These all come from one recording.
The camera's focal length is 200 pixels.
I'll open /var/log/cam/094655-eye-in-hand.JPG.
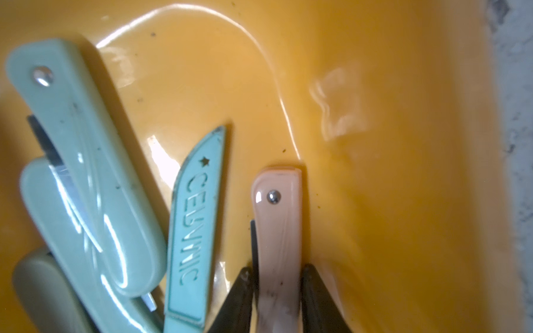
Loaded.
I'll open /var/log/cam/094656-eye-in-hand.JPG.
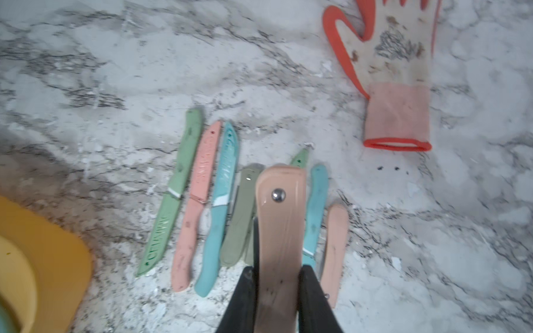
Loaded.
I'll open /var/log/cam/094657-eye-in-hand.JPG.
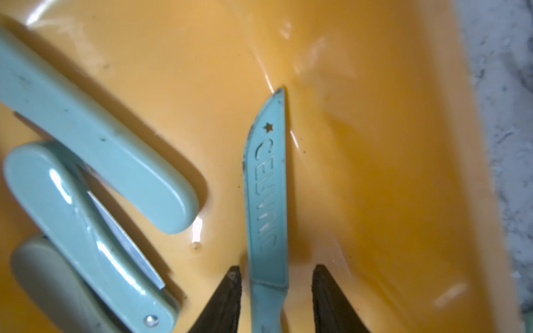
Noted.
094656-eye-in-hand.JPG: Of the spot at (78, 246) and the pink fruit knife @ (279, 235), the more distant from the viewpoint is the spot at (78, 246).
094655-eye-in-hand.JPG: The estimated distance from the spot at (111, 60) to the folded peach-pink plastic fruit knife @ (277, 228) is 92 mm.
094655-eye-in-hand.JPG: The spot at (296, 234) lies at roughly 82 mm from the camera.
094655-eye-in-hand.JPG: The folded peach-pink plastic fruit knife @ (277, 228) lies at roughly 82 mm from the camera.
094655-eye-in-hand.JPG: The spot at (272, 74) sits 83 mm from the camera.
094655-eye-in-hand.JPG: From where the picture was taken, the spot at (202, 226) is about 87 mm away.
